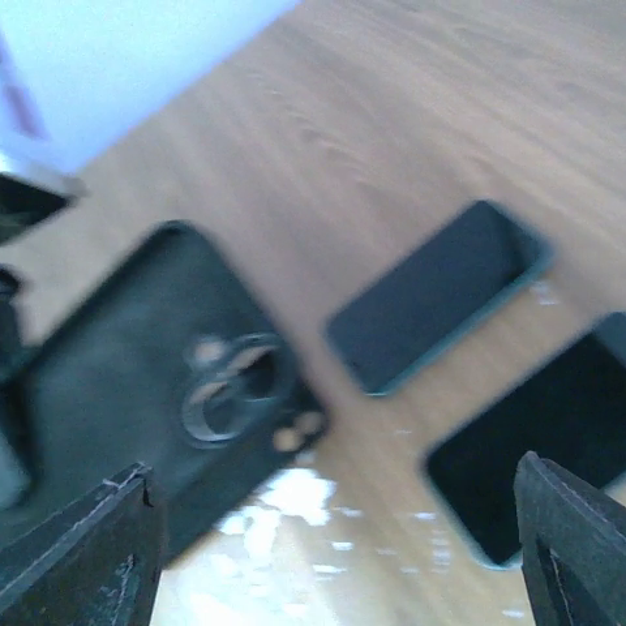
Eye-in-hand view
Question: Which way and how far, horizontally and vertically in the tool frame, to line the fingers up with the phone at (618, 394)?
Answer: 14.4 centimetres right and 8.1 centimetres down.

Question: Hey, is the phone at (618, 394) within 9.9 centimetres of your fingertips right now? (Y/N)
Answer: N.

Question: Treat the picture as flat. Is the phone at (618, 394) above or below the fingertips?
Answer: Above.

